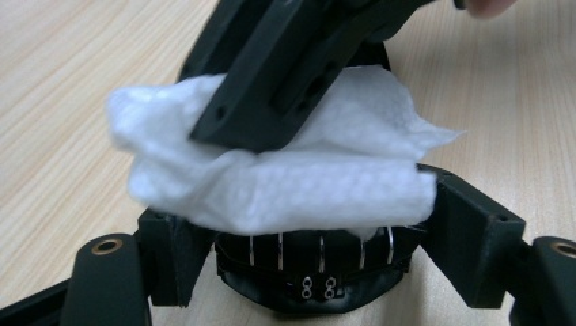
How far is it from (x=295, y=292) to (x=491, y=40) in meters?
0.177

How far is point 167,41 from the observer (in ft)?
0.640

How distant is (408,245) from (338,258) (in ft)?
0.065

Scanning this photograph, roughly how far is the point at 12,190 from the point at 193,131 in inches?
5.42

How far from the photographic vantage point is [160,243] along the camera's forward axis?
0.063m

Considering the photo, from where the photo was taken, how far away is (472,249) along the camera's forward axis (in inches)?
2.51

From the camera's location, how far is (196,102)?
6.8 centimetres

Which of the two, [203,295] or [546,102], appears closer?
[203,295]

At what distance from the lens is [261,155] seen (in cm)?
7.0

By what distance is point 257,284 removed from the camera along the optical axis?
0.086 m

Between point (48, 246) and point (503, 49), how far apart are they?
24.6cm

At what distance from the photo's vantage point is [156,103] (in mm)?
63

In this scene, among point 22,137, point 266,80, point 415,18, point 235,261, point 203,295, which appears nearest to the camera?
point 266,80

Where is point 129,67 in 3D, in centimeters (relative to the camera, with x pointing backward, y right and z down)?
(-18.5, -10.0, -6.1)

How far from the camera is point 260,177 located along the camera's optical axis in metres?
0.066

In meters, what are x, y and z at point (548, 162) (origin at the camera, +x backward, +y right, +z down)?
(-0.123, 0.110, 0.000)

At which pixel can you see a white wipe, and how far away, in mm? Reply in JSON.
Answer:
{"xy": [285, 169], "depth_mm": 66}

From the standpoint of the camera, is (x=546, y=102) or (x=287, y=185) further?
(x=546, y=102)
